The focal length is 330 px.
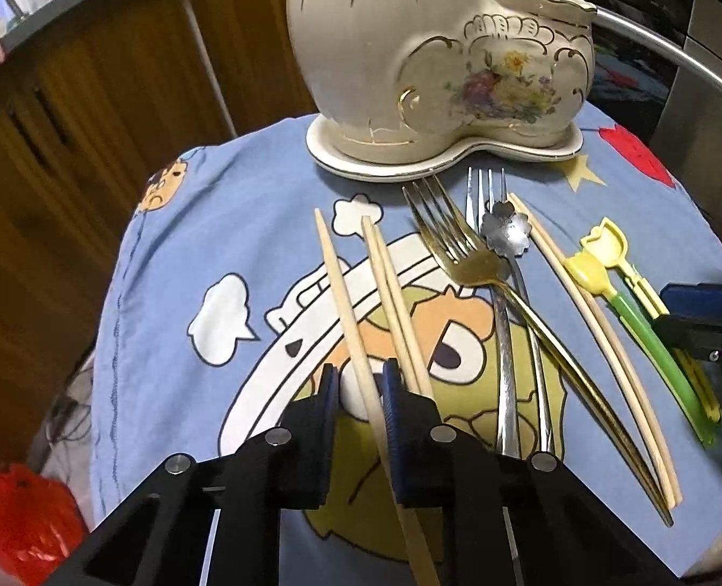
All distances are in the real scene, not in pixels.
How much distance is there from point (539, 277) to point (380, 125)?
0.107 meters

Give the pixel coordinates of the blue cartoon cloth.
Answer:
(233,238)

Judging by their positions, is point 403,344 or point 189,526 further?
point 403,344

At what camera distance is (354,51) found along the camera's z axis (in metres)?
0.107

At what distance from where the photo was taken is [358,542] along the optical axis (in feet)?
0.311

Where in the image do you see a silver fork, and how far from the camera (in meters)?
[492, 195], 0.163 meters

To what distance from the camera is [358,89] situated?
12.6cm

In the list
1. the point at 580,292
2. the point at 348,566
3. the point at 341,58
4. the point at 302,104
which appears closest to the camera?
the point at 348,566

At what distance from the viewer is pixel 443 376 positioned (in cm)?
12.7

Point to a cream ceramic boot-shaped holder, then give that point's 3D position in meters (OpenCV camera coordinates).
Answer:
(437,56), at (0.031, -0.097, 0.108)

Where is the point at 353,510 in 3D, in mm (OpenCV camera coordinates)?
(-3, 79, 102)

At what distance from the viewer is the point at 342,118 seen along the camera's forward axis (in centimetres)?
14.9

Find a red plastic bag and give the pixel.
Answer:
(2,506)

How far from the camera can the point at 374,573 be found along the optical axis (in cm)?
8.8

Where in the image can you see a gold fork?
[469,254]

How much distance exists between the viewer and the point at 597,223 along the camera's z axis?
0.159 metres

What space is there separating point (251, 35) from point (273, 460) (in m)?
0.699

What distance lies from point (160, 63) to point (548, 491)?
2.754 feet

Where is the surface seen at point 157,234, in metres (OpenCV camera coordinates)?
(-0.126, -0.036, 0.176)

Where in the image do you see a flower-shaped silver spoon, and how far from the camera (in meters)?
(507, 230), 0.153 meters

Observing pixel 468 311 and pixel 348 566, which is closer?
pixel 348 566

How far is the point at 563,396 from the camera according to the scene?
0.376 feet

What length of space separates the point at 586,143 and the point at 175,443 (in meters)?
0.329
